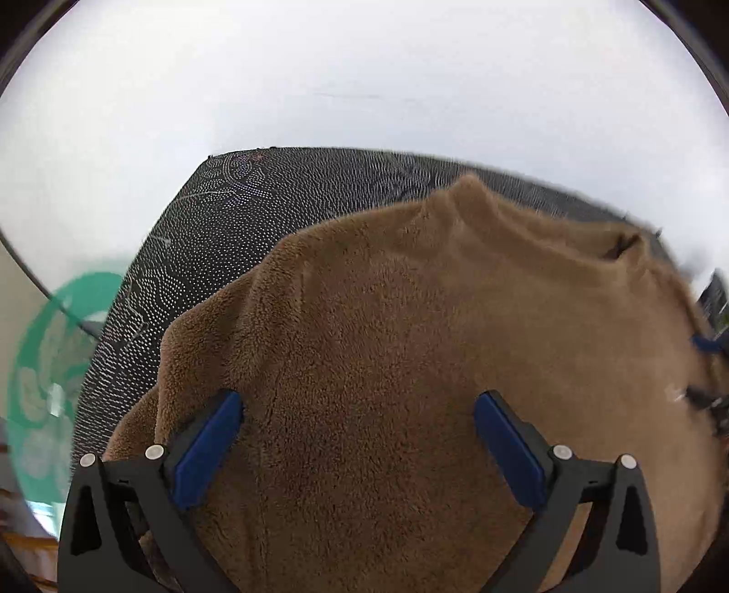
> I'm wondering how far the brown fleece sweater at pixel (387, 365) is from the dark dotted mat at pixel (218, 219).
It comes to 0.155 m.
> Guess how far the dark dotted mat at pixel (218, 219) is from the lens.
Looks like 0.176 m.
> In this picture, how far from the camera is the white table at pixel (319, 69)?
That's 0.182 m.
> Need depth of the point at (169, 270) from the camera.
Its depth is about 0.147 m.
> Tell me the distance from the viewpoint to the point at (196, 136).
Somewhere near 0.220 m.
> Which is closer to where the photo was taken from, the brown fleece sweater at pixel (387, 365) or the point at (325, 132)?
It looks like the brown fleece sweater at pixel (387, 365) is nearer.
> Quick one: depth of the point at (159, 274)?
0.145 m, roughly.
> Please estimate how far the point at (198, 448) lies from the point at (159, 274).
Roughly 0.129 m.
